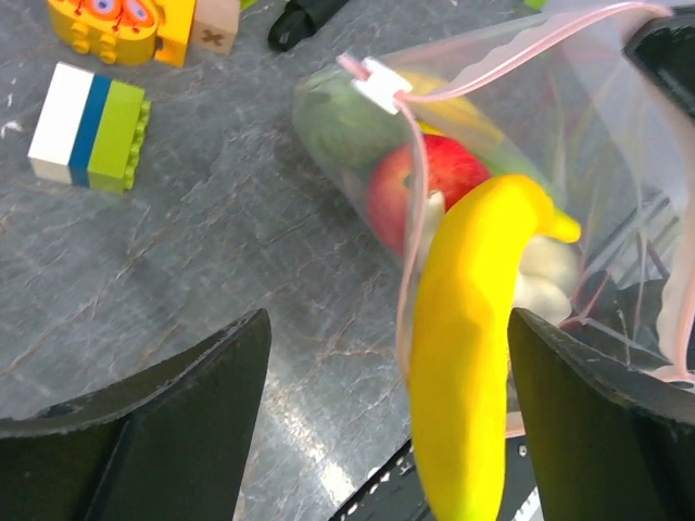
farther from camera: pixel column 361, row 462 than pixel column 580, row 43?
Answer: Yes.
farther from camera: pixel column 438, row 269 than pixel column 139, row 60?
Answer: No.
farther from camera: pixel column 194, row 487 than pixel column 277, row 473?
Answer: No.
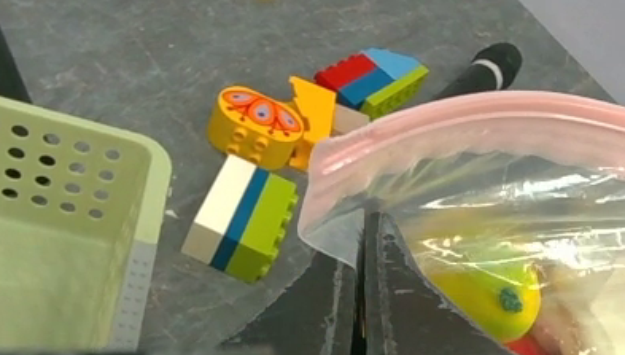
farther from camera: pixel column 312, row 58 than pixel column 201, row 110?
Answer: Yes.
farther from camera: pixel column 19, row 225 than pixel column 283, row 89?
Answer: No.
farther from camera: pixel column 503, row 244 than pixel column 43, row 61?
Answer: No.
